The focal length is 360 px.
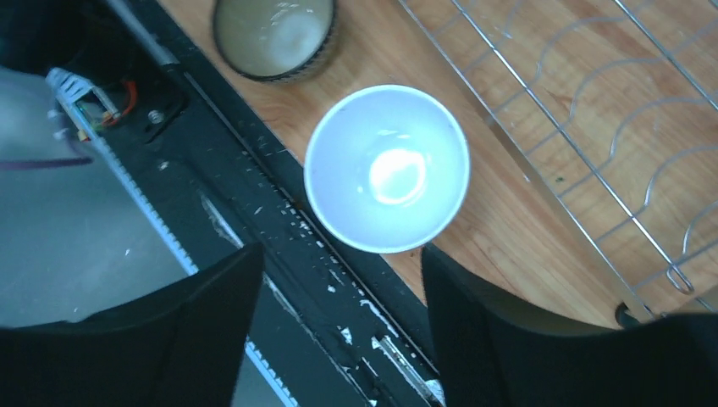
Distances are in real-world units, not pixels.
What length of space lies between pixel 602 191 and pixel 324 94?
0.253 metres

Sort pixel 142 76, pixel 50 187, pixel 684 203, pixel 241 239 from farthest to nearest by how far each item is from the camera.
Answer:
pixel 50 187, pixel 142 76, pixel 241 239, pixel 684 203

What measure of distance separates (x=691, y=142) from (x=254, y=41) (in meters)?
0.376

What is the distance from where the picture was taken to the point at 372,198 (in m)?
0.311

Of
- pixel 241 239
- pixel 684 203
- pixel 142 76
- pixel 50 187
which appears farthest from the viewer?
pixel 50 187

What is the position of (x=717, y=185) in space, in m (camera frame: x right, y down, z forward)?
(0.272, -0.012, 0.272)

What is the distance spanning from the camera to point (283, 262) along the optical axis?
350 mm

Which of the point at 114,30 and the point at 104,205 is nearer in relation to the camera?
the point at 114,30

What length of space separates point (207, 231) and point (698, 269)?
0.419 meters

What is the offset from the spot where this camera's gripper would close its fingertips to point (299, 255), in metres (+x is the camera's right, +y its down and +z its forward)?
(-0.048, 0.032, 0.198)

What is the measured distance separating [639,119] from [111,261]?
20.46 inches

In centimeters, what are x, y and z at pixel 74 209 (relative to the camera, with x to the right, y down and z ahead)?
(-32.0, 0.9, 40.9)

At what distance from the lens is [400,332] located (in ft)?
1.062

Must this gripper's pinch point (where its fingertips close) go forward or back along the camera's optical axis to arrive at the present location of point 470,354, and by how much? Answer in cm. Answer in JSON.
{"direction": "back", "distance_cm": 6.6}

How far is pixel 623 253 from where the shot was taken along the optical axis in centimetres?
28.4

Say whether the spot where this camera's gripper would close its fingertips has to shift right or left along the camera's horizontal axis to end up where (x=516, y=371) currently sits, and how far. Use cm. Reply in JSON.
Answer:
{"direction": "right", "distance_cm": 3.2}

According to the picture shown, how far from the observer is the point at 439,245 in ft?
1.040

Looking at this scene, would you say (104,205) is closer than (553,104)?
No

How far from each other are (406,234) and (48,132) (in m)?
0.439

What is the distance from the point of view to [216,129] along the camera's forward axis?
37.5 centimetres

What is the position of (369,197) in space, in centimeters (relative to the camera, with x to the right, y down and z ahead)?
(1.2, -0.4, 31.0)

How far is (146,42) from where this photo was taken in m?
0.399

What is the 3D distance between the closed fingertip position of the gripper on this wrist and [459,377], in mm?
71

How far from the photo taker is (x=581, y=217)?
11.50 inches

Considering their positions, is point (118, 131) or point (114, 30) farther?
point (118, 131)

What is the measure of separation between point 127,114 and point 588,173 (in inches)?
17.89

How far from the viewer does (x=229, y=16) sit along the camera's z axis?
323mm
